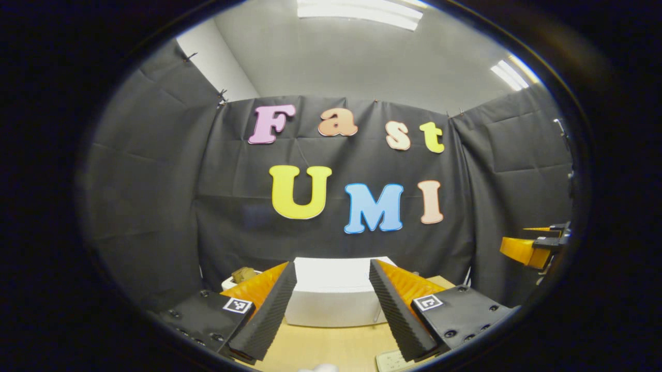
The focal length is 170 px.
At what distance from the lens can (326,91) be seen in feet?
7.75

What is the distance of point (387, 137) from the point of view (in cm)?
105.1

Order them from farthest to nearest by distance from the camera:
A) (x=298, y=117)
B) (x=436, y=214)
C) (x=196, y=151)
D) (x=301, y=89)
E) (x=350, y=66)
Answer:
1. (x=301, y=89)
2. (x=350, y=66)
3. (x=298, y=117)
4. (x=436, y=214)
5. (x=196, y=151)

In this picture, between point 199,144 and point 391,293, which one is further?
point 199,144

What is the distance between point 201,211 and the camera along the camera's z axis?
2.508 feet

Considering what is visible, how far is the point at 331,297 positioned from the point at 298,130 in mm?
1052

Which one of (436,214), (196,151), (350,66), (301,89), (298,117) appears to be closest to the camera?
(196,151)

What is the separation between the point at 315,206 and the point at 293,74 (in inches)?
99.47

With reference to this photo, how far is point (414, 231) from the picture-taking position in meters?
0.91

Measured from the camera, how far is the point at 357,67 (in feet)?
6.00

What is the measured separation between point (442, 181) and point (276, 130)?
1.23 metres

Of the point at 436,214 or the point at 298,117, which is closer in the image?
the point at 436,214

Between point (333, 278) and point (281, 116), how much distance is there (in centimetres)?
113.8

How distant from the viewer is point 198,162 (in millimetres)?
787

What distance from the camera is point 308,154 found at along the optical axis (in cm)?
98.1

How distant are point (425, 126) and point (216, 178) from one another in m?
1.59

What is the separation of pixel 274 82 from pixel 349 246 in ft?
9.76

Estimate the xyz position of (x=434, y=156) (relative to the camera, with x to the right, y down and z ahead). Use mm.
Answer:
(791, -278, 1060)

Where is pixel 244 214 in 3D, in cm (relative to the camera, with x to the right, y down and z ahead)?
(-48.6, 16.9, 83.8)

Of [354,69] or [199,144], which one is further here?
[354,69]

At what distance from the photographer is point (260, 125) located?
992 millimetres

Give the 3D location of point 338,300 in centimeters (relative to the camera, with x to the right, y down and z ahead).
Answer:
(2.6, 40.5, 41.3)

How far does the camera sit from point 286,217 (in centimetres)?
87.8
